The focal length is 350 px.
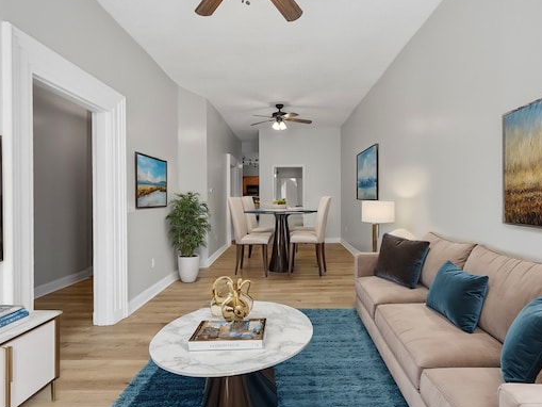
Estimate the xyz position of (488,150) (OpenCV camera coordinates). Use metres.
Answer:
(1.48, -0.36, 2.29)

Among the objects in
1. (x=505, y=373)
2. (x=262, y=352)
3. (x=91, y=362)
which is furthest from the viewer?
(x=91, y=362)

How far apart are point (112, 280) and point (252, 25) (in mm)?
2736

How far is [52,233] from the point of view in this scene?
4.60 metres

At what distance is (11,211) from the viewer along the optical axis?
2030mm

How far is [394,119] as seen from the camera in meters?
4.15

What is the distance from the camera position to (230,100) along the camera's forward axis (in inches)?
231

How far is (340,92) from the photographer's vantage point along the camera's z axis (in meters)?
5.35

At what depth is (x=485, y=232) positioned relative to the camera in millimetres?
2356

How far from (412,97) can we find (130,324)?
356 centimetres

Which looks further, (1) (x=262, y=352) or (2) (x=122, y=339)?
(2) (x=122, y=339)

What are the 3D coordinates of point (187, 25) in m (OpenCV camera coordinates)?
(-0.78, -1.69, 3.27)

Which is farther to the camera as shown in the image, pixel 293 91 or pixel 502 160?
pixel 293 91

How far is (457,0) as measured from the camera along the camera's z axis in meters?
2.58

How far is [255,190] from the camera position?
502 inches

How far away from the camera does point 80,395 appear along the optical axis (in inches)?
83.6

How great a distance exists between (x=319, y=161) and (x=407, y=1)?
5.57 m

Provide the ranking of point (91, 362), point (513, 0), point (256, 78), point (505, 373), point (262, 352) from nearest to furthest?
1. point (505, 373)
2. point (262, 352)
3. point (513, 0)
4. point (91, 362)
5. point (256, 78)

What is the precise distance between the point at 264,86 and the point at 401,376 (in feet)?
14.0

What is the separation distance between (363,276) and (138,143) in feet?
8.93

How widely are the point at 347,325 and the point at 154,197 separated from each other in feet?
8.57

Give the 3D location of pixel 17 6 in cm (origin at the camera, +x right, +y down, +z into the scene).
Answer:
(-152, -118, 211)

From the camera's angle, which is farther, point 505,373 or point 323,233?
point 323,233
